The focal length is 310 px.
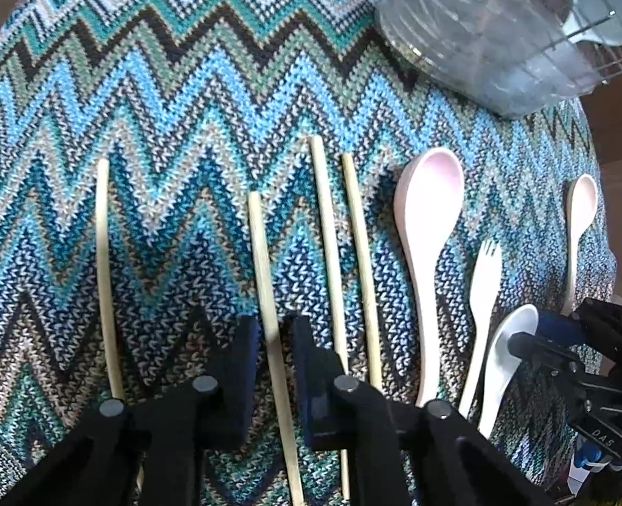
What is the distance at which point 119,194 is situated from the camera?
110 mm

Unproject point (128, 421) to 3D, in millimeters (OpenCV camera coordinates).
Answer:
(-44, 43, 58)

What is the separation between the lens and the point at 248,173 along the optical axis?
0.127 metres

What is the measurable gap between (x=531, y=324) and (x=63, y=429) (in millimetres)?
273

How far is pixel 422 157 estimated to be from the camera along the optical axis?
0.394ft

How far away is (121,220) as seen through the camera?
0.362 ft

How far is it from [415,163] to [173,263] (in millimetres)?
109

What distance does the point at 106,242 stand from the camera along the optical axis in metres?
0.106

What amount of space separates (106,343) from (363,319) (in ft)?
0.379

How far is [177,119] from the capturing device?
0.388 ft

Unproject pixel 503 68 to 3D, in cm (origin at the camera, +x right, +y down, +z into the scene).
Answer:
(11.5, -10.2, 12.7)

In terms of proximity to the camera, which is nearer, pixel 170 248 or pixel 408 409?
pixel 408 409

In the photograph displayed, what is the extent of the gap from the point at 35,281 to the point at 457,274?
8.35 inches

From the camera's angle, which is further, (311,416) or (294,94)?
(294,94)

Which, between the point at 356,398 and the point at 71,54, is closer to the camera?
the point at 356,398

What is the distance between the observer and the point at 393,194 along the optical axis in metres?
0.147

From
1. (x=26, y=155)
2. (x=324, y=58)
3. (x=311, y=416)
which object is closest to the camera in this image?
(x=311, y=416)

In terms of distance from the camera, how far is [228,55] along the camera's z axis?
12.6 centimetres

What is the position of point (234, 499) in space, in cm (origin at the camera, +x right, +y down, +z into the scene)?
(-3.5, 13.0, 11.9)

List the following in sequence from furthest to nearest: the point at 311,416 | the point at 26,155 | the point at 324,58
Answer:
the point at 324,58 > the point at 26,155 > the point at 311,416

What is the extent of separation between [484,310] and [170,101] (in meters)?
0.200

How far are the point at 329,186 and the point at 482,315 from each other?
0.379ft

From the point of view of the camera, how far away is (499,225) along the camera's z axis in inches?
6.66
